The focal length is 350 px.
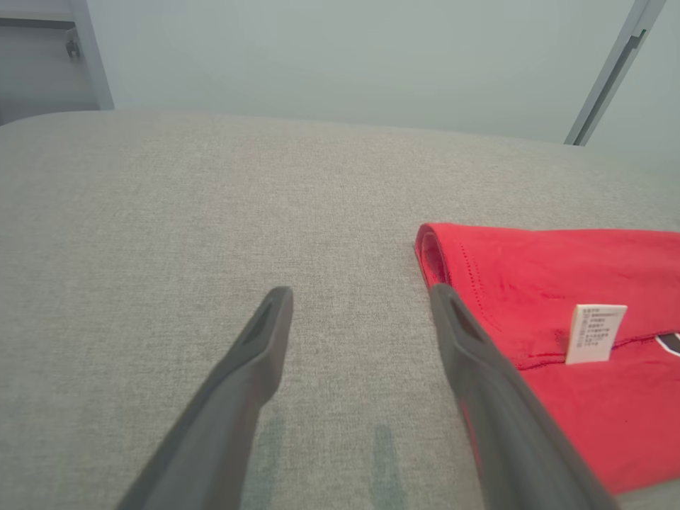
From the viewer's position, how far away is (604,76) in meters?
0.60

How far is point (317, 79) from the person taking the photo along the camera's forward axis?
1.928 feet

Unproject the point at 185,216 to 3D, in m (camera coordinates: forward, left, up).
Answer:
(0.243, 0.104, 0.026)

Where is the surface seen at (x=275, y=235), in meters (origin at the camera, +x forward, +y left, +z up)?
(0.234, 0.042, 0.013)

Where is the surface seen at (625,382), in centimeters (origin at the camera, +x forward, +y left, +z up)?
(16.8, -14.7, -6.6)

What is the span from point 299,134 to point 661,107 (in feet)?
2.57

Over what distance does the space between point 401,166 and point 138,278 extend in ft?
0.75

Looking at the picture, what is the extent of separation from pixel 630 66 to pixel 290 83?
63.7 centimetres

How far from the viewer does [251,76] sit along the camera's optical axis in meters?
0.57

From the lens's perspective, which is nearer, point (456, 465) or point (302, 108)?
point (456, 465)

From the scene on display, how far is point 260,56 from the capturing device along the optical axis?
552 millimetres

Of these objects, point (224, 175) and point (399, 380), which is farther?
point (224, 175)

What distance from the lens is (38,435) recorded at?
0.472ft

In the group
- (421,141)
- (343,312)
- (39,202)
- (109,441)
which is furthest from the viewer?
(421,141)

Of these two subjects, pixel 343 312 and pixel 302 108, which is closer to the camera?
pixel 343 312

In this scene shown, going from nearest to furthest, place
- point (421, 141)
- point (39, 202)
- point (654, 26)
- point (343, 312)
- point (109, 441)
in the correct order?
point (109, 441)
point (343, 312)
point (39, 202)
point (421, 141)
point (654, 26)

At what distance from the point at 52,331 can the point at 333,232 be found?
0.16m

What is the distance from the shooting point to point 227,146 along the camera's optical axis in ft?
1.06

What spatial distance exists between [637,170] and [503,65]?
1.052ft

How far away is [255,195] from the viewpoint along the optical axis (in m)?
0.27

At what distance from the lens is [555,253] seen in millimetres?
221

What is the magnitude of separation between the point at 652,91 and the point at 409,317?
0.81m

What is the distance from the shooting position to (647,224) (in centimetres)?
28.5
